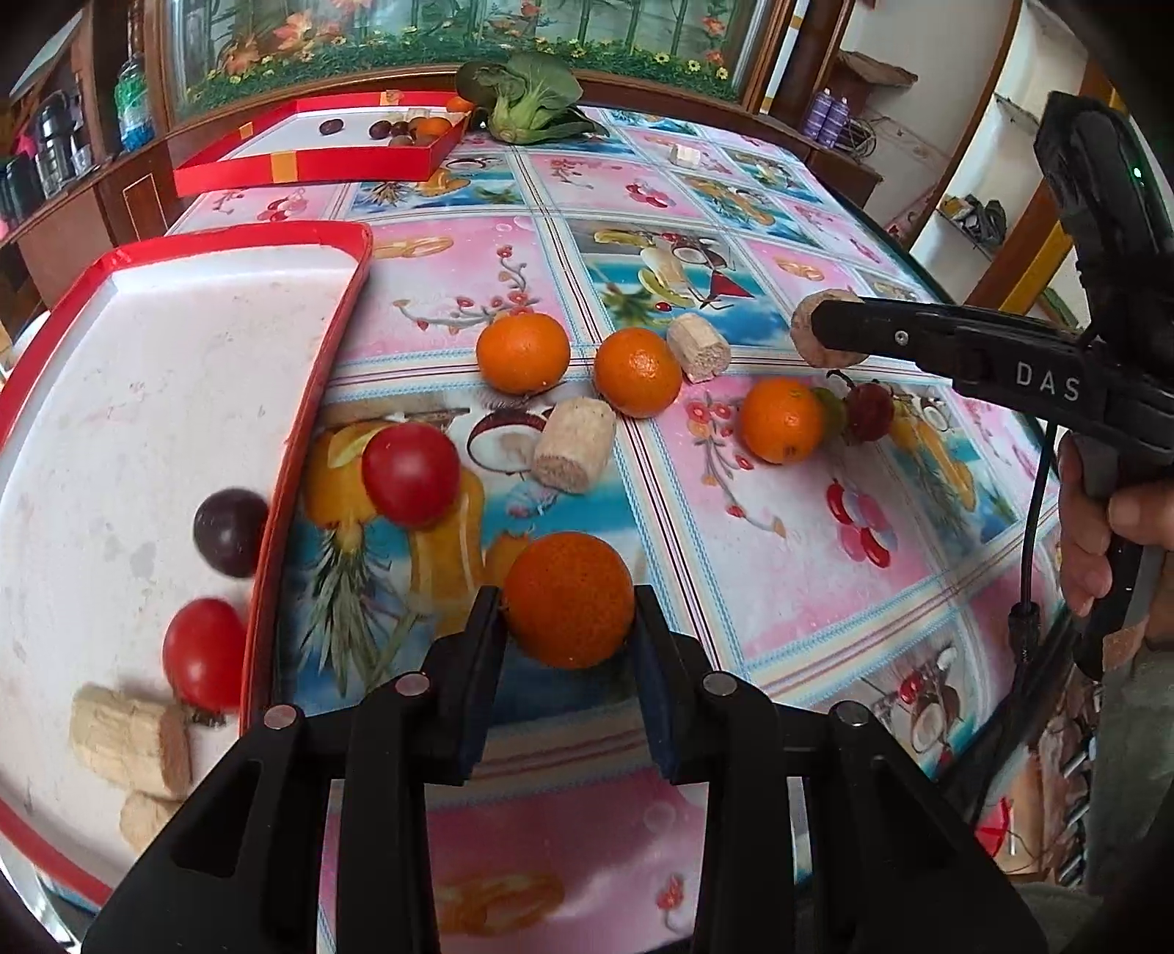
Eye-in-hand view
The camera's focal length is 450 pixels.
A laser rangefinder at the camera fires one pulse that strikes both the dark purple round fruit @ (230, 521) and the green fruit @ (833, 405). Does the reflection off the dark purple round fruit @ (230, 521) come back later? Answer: no
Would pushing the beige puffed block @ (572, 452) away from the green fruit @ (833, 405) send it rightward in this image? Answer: no
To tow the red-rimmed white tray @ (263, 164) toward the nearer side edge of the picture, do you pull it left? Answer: yes
